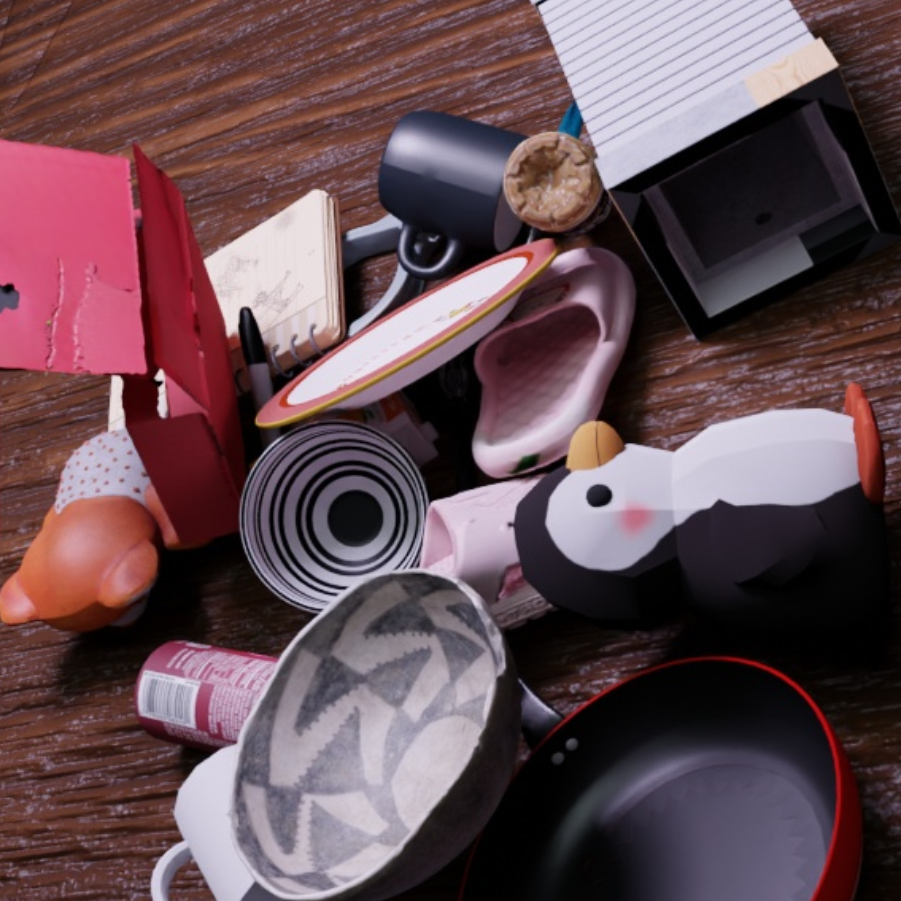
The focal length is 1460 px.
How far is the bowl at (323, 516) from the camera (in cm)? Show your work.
Edge pixels: (321, 420), (321, 610)
Actual size across the line of sight ≈ 12.1 cm
Apparent size = 610 − 420 = 190 px
Distance from the camera = focal length × actual size / apparent size = 1460 × 12.1 / 190 = 93.0 cm
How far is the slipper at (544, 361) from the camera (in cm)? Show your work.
Edge pixels: (631, 273), (473, 457)
Actual size across the line of sight ≈ 15.4 cm
Apparent size = √((631 − 473)² + (457 − 273)²) = 243 px
Distance from the camera = focal length × actual size / apparent size = 1460 × 15.4 / 243 = 92.5 cm
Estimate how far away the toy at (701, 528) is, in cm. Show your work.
Edge pixels: (513, 516), (884, 516)
Actual size across the line of sight ≈ 18.8 cm
Apparent size = 884 − 513 = 371 px
Distance from the camera = focal length × actual size / apparent size = 1460 × 18.8 / 371 = 74.0 cm
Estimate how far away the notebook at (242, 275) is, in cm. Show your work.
Edge pixels: (109, 404), (341, 255)
Actual size across the line of sight ≈ 21.5 cm
Apparent size = √((341 − 109)² + (404 − 255)²) = 276 px
Distance from the camera = focal length × actual size / apparent size = 1460 × 21.5 / 276 = 113.7 cm
